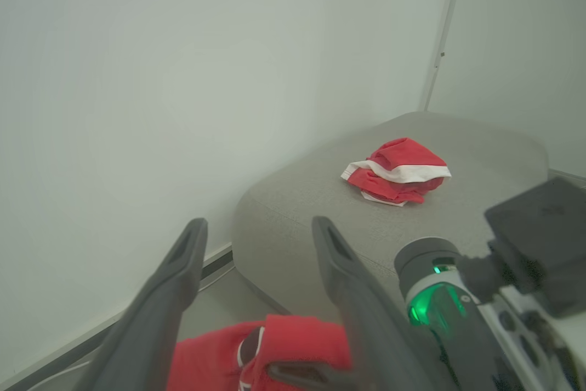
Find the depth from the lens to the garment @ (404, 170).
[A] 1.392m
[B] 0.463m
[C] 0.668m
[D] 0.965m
B
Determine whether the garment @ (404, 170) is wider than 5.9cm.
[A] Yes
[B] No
A
